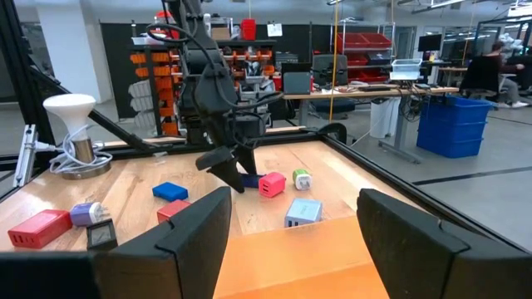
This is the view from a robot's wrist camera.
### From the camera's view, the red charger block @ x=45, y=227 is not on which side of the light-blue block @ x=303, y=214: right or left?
right

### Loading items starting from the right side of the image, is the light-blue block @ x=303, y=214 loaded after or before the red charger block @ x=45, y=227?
before

